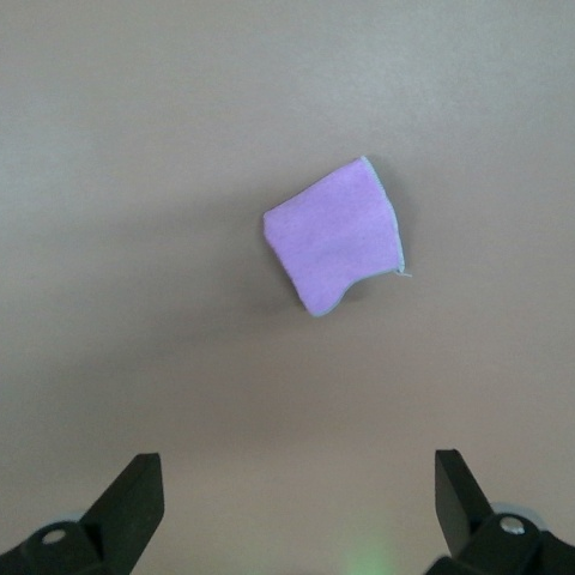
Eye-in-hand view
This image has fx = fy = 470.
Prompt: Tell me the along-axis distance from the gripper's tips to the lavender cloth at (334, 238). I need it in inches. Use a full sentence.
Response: Ignoring sideways offset, the lavender cloth at (334, 238) is ahead of the fingertips along the approach axis by 11.6 in.

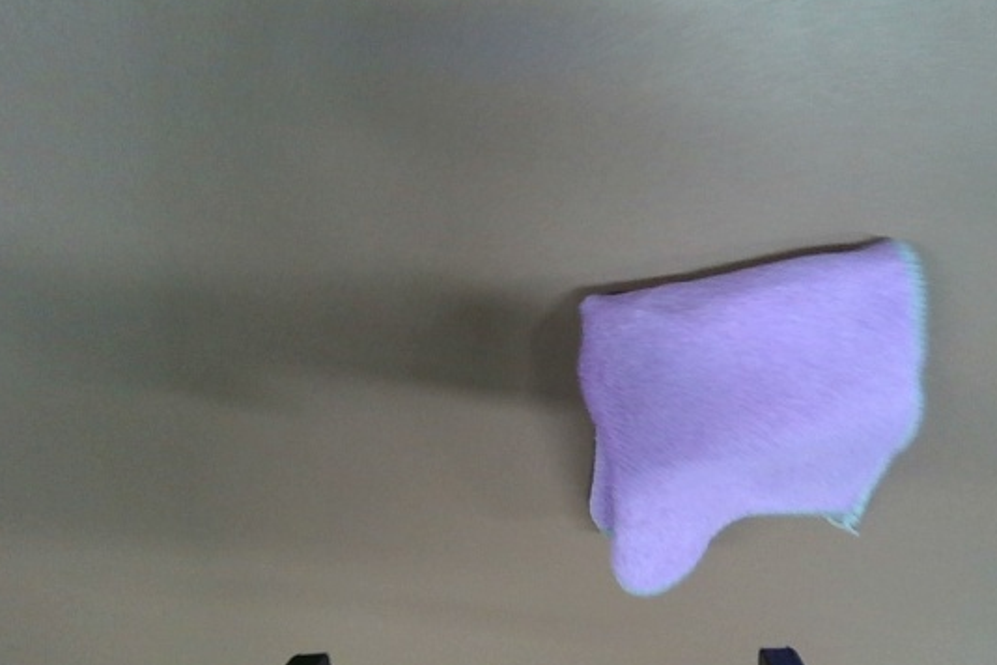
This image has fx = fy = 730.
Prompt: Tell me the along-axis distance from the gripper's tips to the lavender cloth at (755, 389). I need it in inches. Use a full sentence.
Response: Ignoring sideways offset, the lavender cloth at (755, 389) is ahead of the fingertips along the approach axis by 3.4 in.

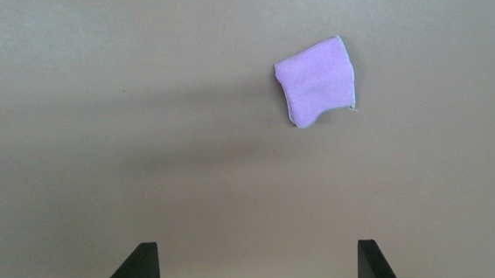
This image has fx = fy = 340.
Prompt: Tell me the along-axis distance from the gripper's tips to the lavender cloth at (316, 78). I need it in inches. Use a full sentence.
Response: Ignoring sideways offset, the lavender cloth at (316, 78) is ahead of the fingertips along the approach axis by 15.3 in.

